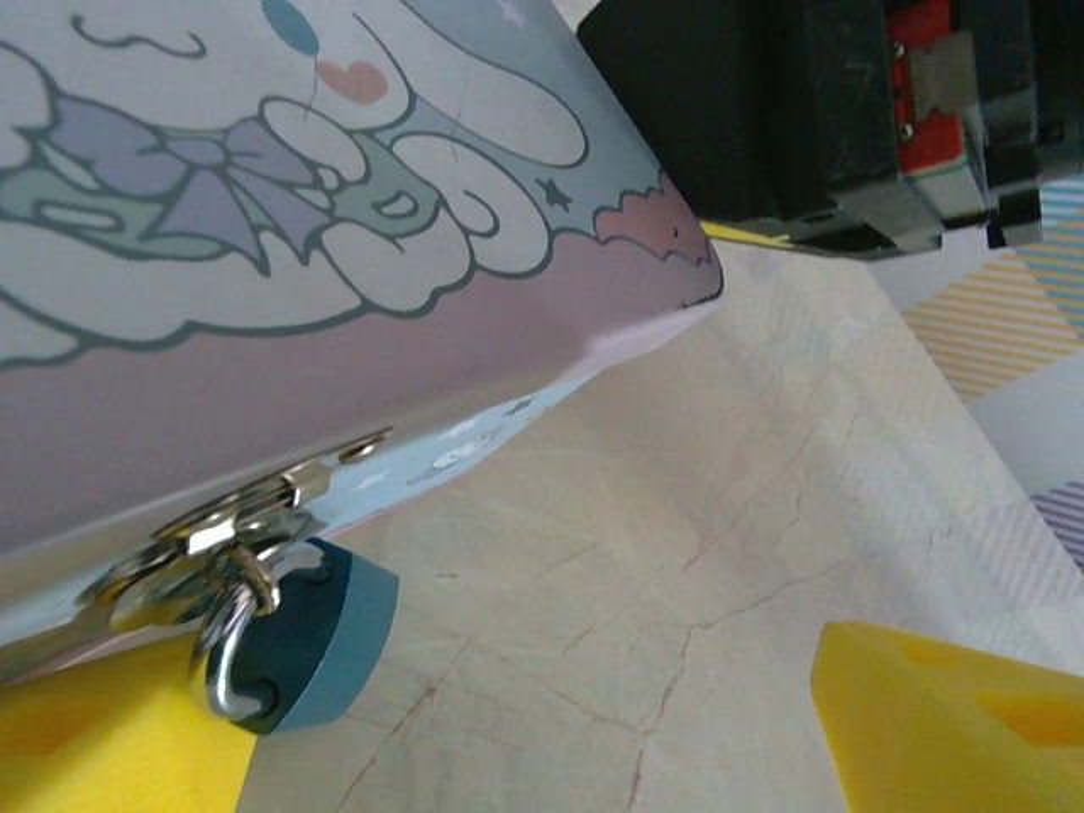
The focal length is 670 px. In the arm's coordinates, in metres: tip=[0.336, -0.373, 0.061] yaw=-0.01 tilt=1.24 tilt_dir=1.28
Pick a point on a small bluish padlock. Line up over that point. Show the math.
Small bluish padlock: at (307, 636)
Where the gripper would land: (394, 722)
Offset right in the picture: about -0.028 m
Offset up in the picture: about 0.002 m
Picture right, in the arm's axes = (cos(yaw), sin(yaw)) = (cos(-0.01), sin(-0.01)) = (1.000, -0.010)
Picture up, in the arm's axes = (-sin(yaw), cos(yaw)) = (0.010, 1.000)
Move = offset right * picture right + offset up * picture up = -0.028 * (1.000, -0.010) + 0.002 * (0.010, 1.000) = (-0.028, 0.002) m
Goal = tip + move = (0.336, -0.373) + (-0.028, 0.002) = (0.308, -0.371) m
Length of the move = sqrt((-0.028)^2 + 0.002^2) = 0.028 m
Lined up before moving (within 0.02 m)? 0.028 >= 0.02, so no
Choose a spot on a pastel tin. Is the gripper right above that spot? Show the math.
Pastel tin: at (256, 305)
Where the gripper would land: (394, 722)
Offset right in the picture: about -0.054 m
Offset up in the picture: about 0.008 m
Picture right, in the arm's axes = (cos(yaw), sin(yaw)) = (cos(-0.01), sin(-0.01)) = (1.000, -0.010)
Picture up, in the arm's axes = (-sin(yaw), cos(yaw)) = (0.010, 1.000)
Move = offset right * picture right + offset up * picture up = -0.054 * (1.000, -0.010) + 0.008 * (0.010, 1.000) = (-0.054, 0.009) m
Goal = tip + move = (0.336, -0.373) + (-0.054, 0.009) = (0.282, -0.364) m
Length of the move = sqrt((-0.054)^2 + 0.009^2) = 0.055 m
Lined up (within 0.02 m)? 0.055 >= 0.02, so no
